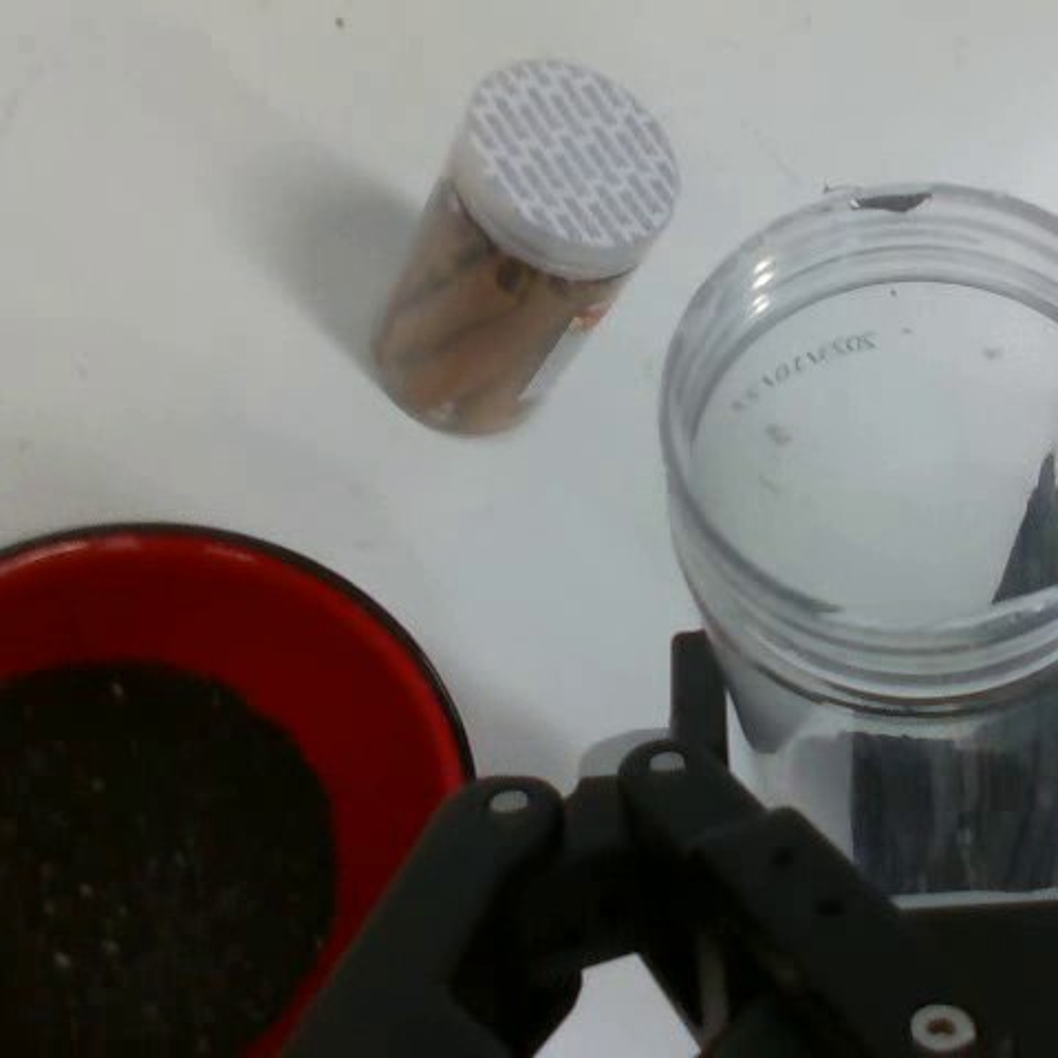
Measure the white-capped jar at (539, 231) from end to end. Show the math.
Physical size ≈ 12.9 cm
Endpoints: (456, 431), (604, 77)
Size in the image = √((604 - 456)² + (431 - 77)²) = 384 px
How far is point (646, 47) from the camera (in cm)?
57.4
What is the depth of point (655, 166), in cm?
38.6
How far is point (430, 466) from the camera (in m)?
0.450
